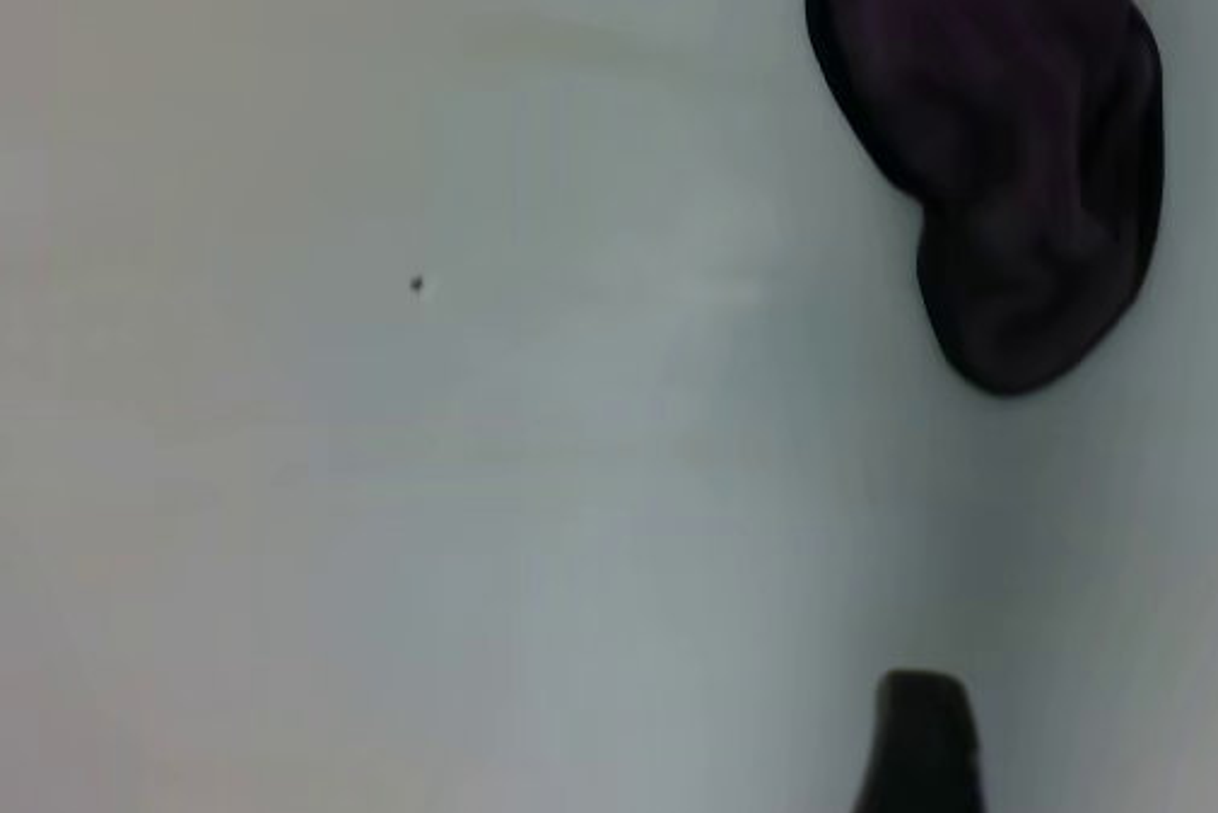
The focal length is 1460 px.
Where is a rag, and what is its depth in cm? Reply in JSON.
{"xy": [999, 145], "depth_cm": 45.5}
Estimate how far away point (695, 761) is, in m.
0.49
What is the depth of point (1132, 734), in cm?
49.8
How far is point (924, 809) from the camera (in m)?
0.10
